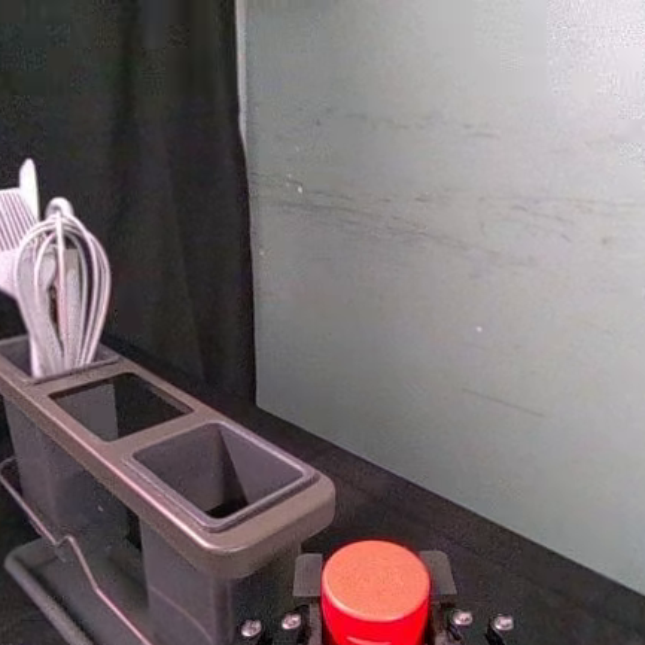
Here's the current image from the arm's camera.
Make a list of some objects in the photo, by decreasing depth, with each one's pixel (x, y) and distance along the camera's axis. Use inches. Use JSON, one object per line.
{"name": "white spatula", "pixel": [29, 183], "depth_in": 12.7}
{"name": "white whisk", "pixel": [63, 279], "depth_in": 12.3}

